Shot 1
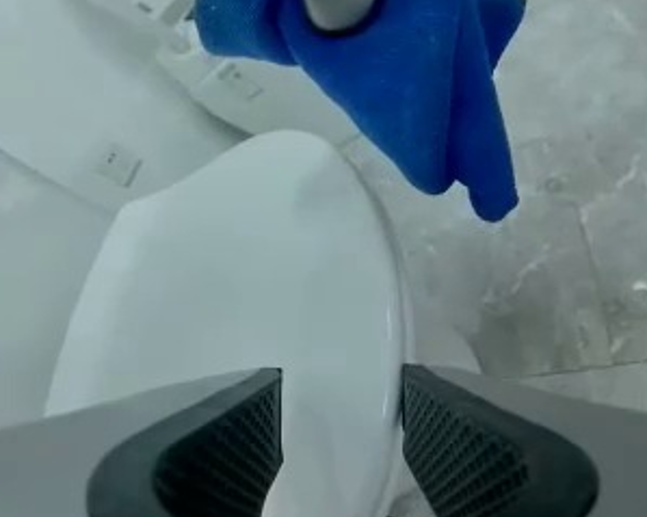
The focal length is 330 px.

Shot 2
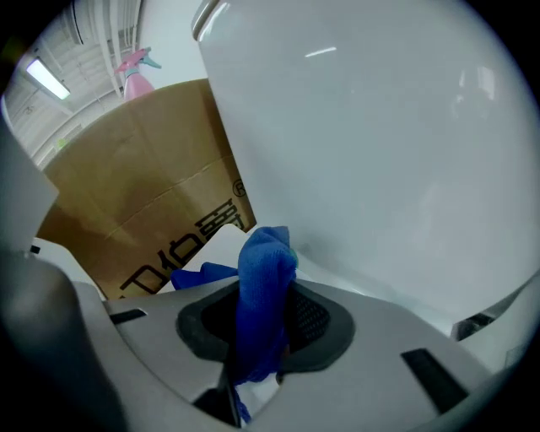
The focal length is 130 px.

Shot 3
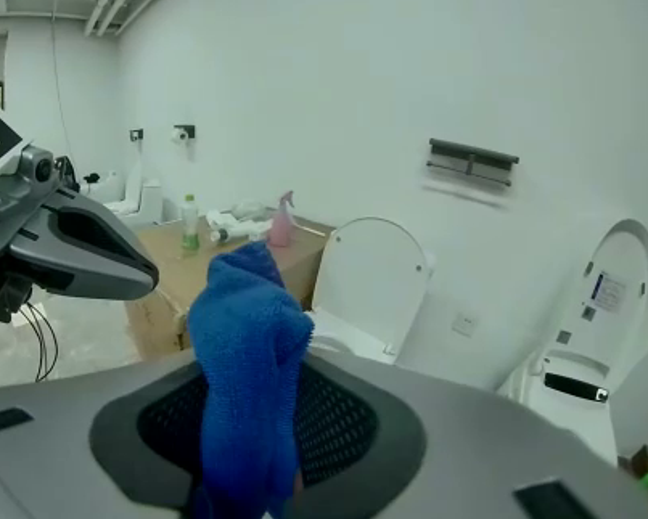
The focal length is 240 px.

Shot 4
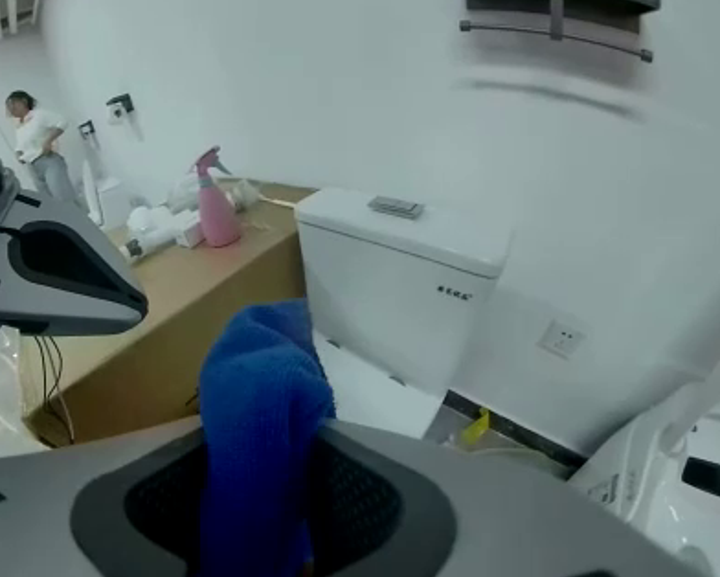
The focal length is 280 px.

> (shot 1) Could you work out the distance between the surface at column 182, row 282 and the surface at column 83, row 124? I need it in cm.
That's roughly 67.1 cm.
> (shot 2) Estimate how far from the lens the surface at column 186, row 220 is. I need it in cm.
The surface at column 186, row 220 sits about 18.2 cm away.
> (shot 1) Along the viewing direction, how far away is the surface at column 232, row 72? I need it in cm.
69.0 cm, roughly.
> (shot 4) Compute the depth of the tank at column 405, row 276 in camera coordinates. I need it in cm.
Depth: 45.2 cm.
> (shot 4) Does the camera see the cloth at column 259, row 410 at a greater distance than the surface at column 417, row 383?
no
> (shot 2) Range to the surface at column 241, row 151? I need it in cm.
The camera is 13.8 cm from the surface at column 241, row 151.
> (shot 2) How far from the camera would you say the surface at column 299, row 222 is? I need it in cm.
Close to 13.5 cm.
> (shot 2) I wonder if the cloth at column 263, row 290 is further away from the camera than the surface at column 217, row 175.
no
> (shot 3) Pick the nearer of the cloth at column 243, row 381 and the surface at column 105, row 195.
Going with the cloth at column 243, row 381.
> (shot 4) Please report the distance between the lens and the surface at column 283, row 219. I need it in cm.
Roughly 63.1 cm from the viewpoint.
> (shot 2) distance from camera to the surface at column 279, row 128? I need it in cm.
I'd say 8.4 cm.
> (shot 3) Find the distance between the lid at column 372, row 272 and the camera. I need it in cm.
Somewhere near 85.3 cm.
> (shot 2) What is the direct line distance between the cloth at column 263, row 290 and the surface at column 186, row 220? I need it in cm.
About 17.1 cm, straight-line.
